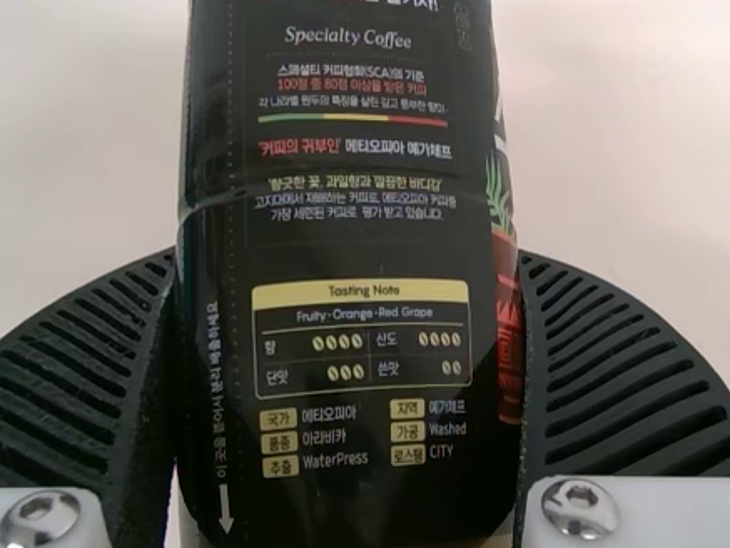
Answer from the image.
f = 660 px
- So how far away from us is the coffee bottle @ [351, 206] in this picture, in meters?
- roughly 0.10 m
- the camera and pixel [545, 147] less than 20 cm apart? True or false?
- false
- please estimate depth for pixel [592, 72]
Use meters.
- roughly 0.27 m
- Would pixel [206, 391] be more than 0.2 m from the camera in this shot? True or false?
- false
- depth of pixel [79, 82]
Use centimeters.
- roughly 34 cm
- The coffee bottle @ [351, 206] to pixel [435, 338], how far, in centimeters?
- roughly 2 cm
